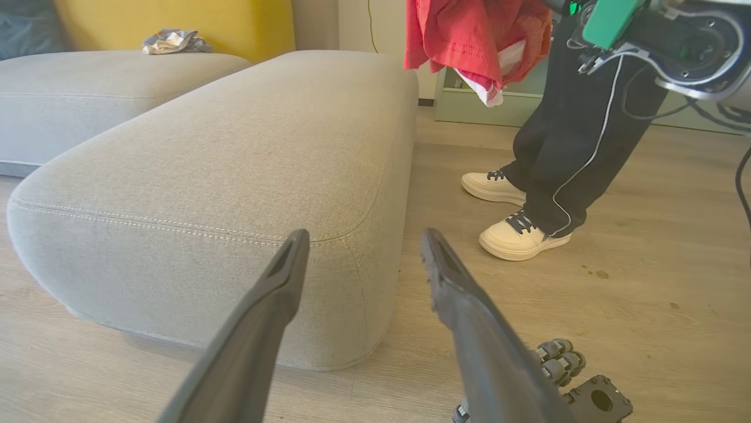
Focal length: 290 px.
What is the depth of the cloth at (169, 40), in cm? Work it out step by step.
True size ≈ 19.1 cm
Endpoints: (143, 42), (204, 39)
Size in pixels = √((204 - 143)² + (42 - 39)²) = 61 px
Depth = focal length × true size / size in pixels = 290 × 19.1 / 61 = 90.8 cm
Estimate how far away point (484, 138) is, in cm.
141.8
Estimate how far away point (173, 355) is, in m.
0.54
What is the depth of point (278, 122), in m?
0.48
